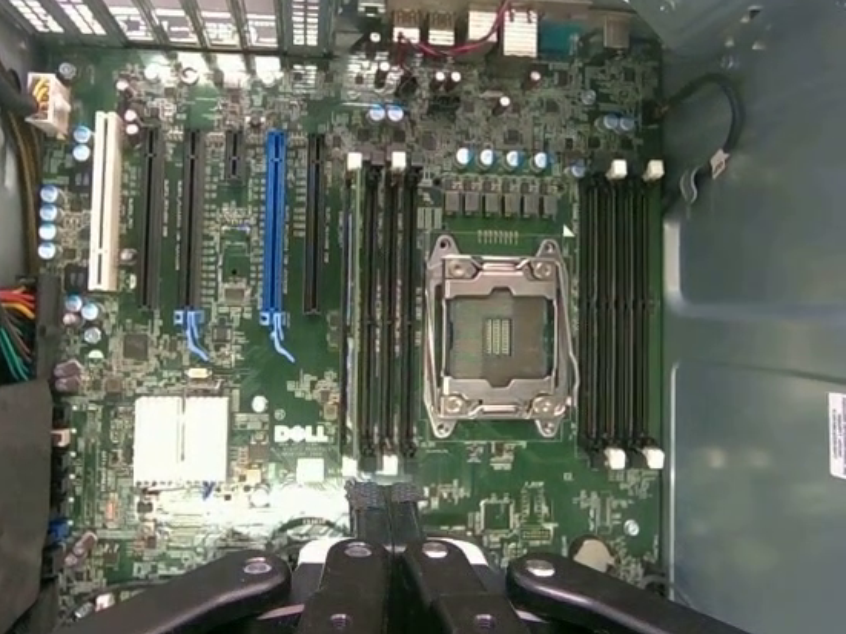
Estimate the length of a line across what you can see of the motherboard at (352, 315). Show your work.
Actual size ≈ 30.2 cm
Opposite edges: (63, 322), (657, 308)
Size in pixels = √((657 - 63)² + (322 - 308)²) = 594 px
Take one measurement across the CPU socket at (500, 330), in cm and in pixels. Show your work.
Actual size ≈ 8.3 cm
Opposite edges: (500, 257), (500, 418)
Size in pixels = 418 - 257 = 161 px
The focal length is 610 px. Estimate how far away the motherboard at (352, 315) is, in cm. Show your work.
Distance = focal length · actual size / size in pixels = 610 · 30.2 / 594 = 31.0 cm
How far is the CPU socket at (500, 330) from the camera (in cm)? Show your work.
Distance = focal length · actual size / size in pixels = 610 · 8.3 / 161 = 31.4 cm
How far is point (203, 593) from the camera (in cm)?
8.3
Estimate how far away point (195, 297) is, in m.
0.295
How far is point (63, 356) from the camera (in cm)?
29.7
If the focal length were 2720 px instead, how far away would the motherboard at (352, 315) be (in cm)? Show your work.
Distance = focal length · actual size / size in pixels = 2720 · 30.2 / 594 = 138.3 cm
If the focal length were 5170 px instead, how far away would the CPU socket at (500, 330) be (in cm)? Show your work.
Distance = focal length · actual size / size in pixels = 5170 · 8.3 / 161 = 266.5 cm
